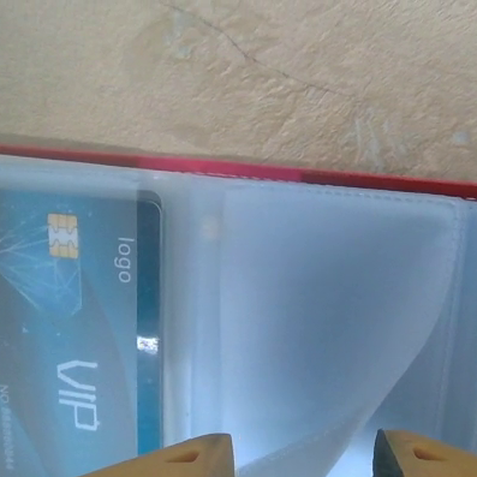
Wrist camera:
From the fingertips, how far forward (along the gripper axis) is the blue credit card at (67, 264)?
Answer: 0.043 m
need to line up on the blue credit card, how much each way
Answer: 0.063 m to the left, 0.021 m up
